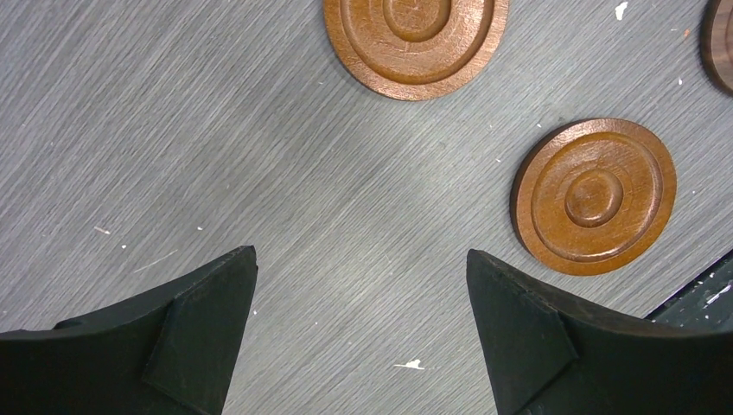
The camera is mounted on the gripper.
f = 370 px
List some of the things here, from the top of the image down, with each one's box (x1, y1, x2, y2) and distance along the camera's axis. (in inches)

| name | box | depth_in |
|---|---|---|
| round wooden coaster | [324, 0, 508, 100] | 8.9 |
| round wooden coaster | [512, 118, 677, 276] | 10.0 |

